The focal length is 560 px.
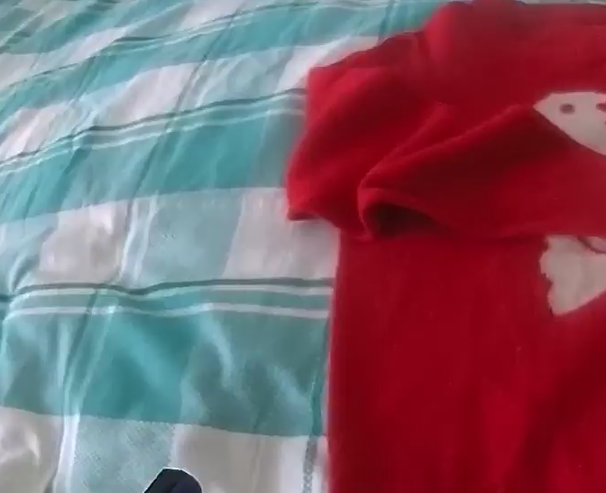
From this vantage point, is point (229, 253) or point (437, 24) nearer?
point (229, 253)

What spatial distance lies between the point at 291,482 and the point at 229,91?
0.32 meters

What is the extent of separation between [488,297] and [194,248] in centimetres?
19.0

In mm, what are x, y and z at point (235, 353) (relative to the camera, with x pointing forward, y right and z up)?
(302, -38, -57)

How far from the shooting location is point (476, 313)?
26.6cm

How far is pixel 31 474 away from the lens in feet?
0.93

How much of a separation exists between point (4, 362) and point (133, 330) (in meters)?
0.11

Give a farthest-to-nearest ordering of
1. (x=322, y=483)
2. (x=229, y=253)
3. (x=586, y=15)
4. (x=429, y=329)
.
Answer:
(x=586, y=15) > (x=229, y=253) > (x=429, y=329) > (x=322, y=483)

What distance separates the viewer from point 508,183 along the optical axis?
12.04 inches

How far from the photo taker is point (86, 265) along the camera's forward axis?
0.38 metres

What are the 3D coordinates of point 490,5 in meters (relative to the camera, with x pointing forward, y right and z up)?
(0.418, 0.145, 0.206)

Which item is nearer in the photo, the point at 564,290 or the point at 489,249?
the point at 564,290

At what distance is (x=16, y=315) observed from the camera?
37.2 centimetres

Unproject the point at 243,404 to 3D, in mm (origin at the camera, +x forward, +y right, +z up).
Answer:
(281, -33, -80)

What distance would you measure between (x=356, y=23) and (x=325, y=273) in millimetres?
268

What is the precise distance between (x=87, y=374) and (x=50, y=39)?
0.59 meters

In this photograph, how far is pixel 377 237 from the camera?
31.9 centimetres

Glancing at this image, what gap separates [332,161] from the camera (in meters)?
0.35

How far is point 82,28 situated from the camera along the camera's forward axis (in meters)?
0.70

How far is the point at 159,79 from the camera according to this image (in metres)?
0.50

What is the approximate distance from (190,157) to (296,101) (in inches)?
3.51

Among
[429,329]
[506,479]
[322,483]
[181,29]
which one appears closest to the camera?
[506,479]
